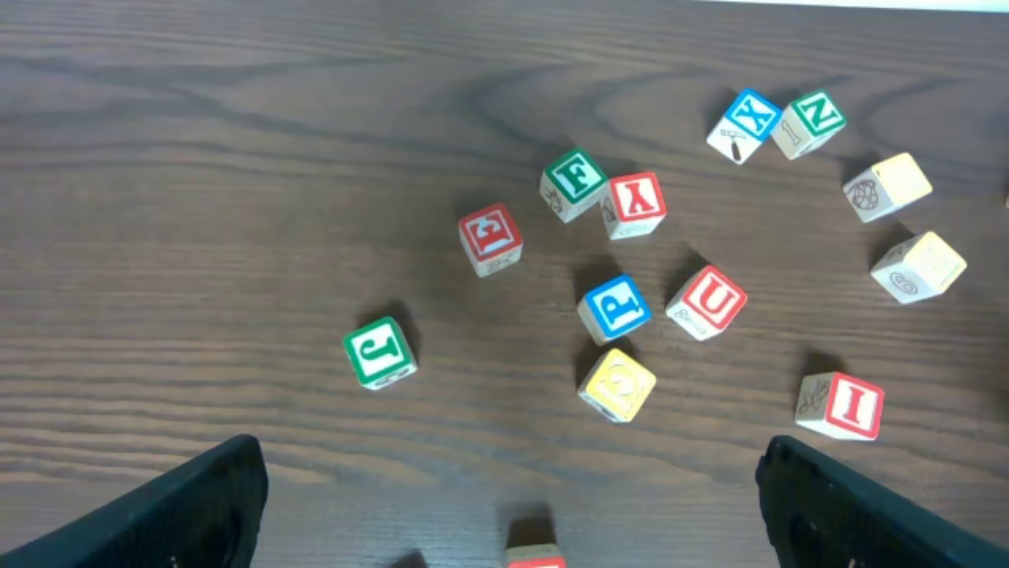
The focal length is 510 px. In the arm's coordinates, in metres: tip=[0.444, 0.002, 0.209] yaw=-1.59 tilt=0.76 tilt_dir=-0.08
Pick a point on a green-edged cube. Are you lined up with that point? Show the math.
Green-edged cube: at (376, 346)
Where the gripper would land, going straight down: (484, 451)
Offset right in the picture ≈ -0.062 m
Offset up in the picture ≈ 0.055 m
Picture right, in the arm's axes = (cos(yaw), sin(yaw)) = (cos(-1.59), sin(-1.59)) = (-0.019, -1.000)
Picture up, in the arm's axes = (-sin(yaw), cos(yaw)) = (1.000, -0.019)
Move = offset right · picture right + offset up · picture up = -0.062 · (-0.019, -1.000) + 0.055 · (1.000, -0.019) = (0.056, 0.061) m
Goal = tip + move = (0.444, 0.002) + (0.056, 0.061) = (0.500, 0.063) m
Distance to move = √(0.056² + 0.061²) = 0.083 m
Lined up (within 0.02 m)? 0.083 ≥ 0.02, so no
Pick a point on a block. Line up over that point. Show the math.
Block: at (916, 270)
Where the gripper would land, going straight down: (484, 451)
Offset right in the picture ≈ 0.260 m
Offset up in the picture ≈ 0.106 m
Picture right, in the arm's axes = (cos(yaw), sin(yaw)) = (cos(-1.59), sin(-1.59)) = (-0.019, -1.000)
Picture up, in the arm's axes = (-sin(yaw), cos(yaw)) = (1.000, -0.019)
Move = offset right · picture right + offset up · picture up = 0.260 · (-0.019, -1.000) + 0.106 · (1.000, -0.019) = (0.101, -0.262) m
Goal = tip + move = (0.444, 0.002) + (0.101, -0.262) = (0.545, -0.260) m
Distance to move = √(0.101² + (-0.262)²) = 0.281 m
Lined up already (within 0.02 m)? 0.281 ≥ 0.02, so no
